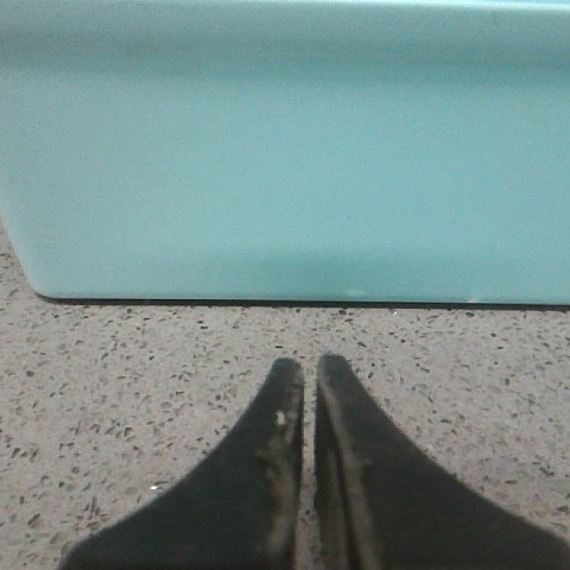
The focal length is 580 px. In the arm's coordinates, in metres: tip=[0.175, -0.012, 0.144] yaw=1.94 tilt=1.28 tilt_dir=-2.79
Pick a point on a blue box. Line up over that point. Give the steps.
Blue box: at (331, 153)
Going straight down, the gripper lands at: (288, 539)
Gap right in the picture ~ 0.005 m
Gap up in the picture ~ 0.080 m
Picture right, in the arm's axes = (cos(yaw), sin(yaw)) = (cos(1.94), sin(1.94)) = (-0.361, 0.933)
Picture up, in the arm's axes = (-sin(yaw), cos(yaw)) = (-0.933, -0.361)
Move = gap right * picture right + gap up * picture up = 0.005 * (-0.361, 0.933) + 0.080 * (-0.933, -0.361) = (-0.076, -0.024) m
New position = tip + move = (0.175, -0.012) + (-0.076, -0.024) = (0.099, -0.036) m
Distance to move = sqrt((-0.076)**2 + (-0.024)**2) = 0.080 m
Lined up already (within 0.02 m)? 0.080 >= 0.02, so no
